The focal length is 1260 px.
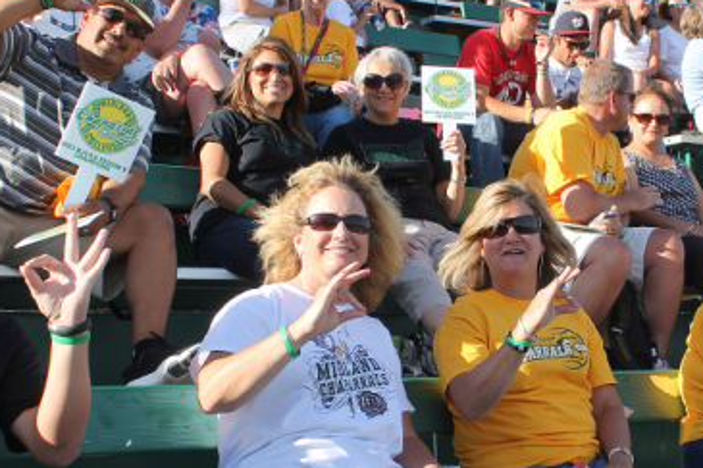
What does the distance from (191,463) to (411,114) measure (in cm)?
293

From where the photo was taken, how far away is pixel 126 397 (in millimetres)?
2968

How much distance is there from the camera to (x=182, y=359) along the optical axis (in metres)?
3.48

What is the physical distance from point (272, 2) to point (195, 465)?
395 cm

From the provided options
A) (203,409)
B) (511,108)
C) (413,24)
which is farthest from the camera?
(413,24)

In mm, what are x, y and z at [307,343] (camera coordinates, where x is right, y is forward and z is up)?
(-102, 2943, -257)

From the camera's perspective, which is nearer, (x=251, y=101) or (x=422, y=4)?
(x=251, y=101)

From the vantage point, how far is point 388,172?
515 cm

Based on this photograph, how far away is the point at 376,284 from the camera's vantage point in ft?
11.1

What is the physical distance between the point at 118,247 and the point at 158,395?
128 cm

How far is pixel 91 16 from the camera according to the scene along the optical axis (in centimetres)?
467

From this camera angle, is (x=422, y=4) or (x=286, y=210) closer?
(x=286, y=210)

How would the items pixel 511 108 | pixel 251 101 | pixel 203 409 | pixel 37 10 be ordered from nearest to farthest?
pixel 203 409
pixel 37 10
pixel 251 101
pixel 511 108

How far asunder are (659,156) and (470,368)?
2968 mm

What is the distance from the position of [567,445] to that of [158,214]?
1.67 m

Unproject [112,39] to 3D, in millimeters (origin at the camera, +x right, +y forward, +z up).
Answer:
(-855, 4634, 698)

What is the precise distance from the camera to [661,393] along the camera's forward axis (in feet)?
12.7

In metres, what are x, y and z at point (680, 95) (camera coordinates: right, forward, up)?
(2.32, 8.76, 0.98)

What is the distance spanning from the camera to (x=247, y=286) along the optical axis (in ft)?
15.7

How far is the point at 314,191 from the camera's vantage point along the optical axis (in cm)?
324

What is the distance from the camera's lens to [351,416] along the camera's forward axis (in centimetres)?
293

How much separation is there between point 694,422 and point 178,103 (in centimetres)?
293

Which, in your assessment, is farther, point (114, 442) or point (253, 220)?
point (253, 220)
